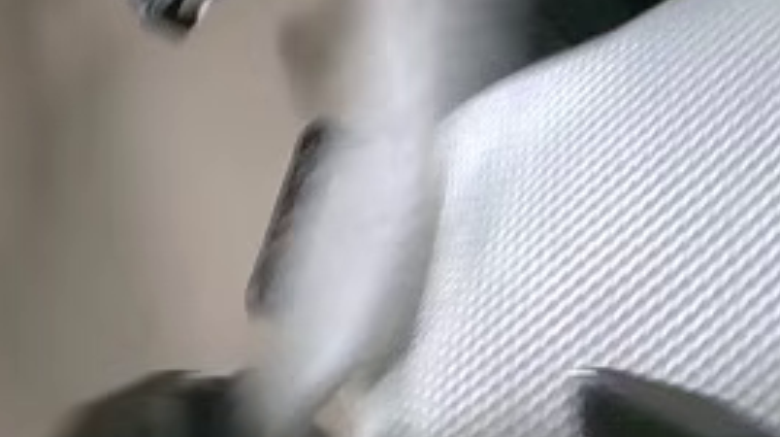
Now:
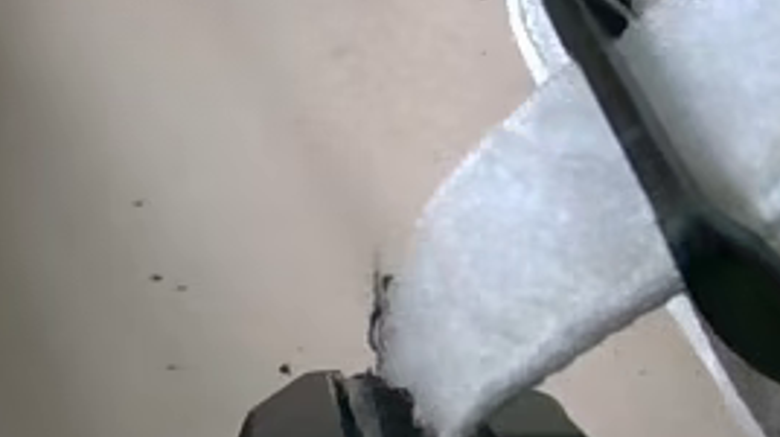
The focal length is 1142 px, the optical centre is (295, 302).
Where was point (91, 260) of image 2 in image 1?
[119, 340]
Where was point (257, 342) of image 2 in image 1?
hidden
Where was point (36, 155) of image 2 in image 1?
[95, 241]
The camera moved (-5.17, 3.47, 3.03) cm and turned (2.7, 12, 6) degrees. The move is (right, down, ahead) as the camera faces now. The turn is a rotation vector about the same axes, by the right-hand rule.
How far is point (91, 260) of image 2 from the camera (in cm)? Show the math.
Match in image 1: (119, 340)
Lens distortion: small
With the camera's turn undone = (119, 340) rotated by (-2.7, -12, -6) degrees = (-130, 430)
Disparity in x = -130 - 91 = -221 px
Pixels from centre = -130 - 295 = -425 px
Depth = (focal length * move right - pixels from centre * move ahead) / disparity = (1142 * (-5.17) - (-425) * 3.03) / (-221) = (-5904.14 - (-1287.75)) / (-221) = -4616.39 / (-221) = 20.9 cm
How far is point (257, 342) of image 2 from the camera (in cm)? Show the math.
Match in image 1: hidden, so can't triangulate
Depth ~ 18.9 cm
